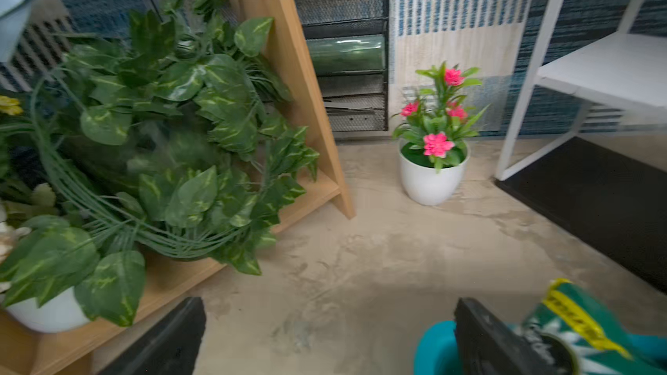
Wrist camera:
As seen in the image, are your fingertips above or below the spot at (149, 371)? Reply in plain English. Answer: In the image, the fingertips are above the spot at (149, 371).
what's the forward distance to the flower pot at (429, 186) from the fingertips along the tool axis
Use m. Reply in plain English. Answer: To be level with the flower pot at (429, 186), the gripper must still advance 0.265 m.
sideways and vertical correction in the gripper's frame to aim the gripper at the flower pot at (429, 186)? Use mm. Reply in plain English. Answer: The alignment correction needed for the flower pot at (429, 186) in the tool frame is 142 mm to the right and 116 mm down.
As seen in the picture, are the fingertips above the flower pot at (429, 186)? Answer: No.
